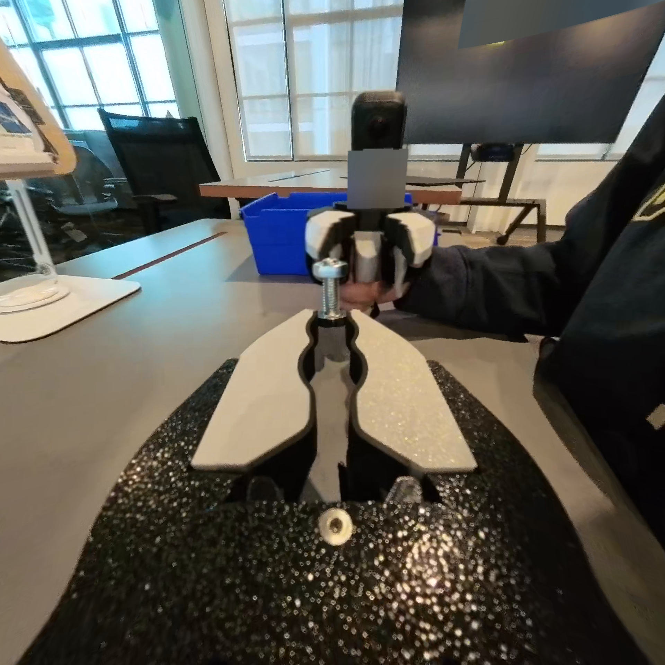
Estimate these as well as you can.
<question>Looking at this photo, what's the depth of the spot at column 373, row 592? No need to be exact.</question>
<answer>4 cm</answer>
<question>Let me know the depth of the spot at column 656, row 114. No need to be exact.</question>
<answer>21 cm</answer>
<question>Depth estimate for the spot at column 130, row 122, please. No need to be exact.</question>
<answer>122 cm</answer>
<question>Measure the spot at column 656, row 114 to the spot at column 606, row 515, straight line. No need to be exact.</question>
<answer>29 cm</answer>
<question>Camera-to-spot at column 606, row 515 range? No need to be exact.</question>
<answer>16 cm</answer>
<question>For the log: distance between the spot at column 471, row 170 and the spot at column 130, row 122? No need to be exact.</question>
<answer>350 cm</answer>
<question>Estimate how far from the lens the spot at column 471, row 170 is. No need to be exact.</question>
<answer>337 cm</answer>
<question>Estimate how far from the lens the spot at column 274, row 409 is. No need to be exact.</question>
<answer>8 cm</answer>
